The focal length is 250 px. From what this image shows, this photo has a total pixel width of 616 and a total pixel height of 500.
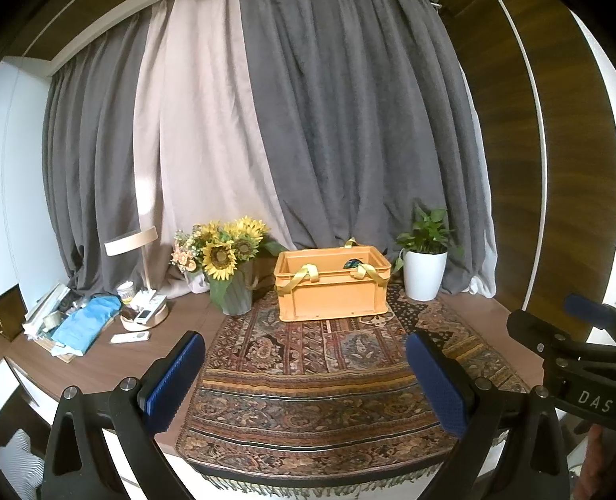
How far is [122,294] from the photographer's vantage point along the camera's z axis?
662mm

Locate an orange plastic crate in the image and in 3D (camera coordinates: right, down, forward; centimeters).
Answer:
(332, 289), at (6.1, 9.8, 60.0)

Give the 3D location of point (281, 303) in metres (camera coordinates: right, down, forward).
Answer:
(-0.071, 0.141, 0.636)

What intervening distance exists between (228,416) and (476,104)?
105.4cm

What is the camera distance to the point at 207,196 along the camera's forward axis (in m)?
0.703

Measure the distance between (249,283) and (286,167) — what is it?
0.358 metres

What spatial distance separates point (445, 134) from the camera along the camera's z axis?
1.847 ft

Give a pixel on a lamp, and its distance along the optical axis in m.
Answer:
(131,242), 0.540 m

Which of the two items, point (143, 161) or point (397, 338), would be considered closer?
point (397, 338)

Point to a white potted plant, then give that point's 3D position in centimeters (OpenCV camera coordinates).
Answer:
(425, 263), at (32.5, 3.5, 61.9)

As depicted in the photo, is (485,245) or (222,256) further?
(485,245)

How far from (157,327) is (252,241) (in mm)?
401

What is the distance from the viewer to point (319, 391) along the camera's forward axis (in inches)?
15.47

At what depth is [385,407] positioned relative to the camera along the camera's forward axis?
13.31 inches

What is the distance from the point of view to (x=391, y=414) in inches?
12.61

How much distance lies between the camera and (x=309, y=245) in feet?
2.792

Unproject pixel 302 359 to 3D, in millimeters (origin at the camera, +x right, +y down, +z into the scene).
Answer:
(-11, 231, 482)

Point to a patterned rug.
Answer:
[308,374]

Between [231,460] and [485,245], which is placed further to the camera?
[485,245]

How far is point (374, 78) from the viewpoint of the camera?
615 millimetres

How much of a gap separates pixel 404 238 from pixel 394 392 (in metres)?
0.413
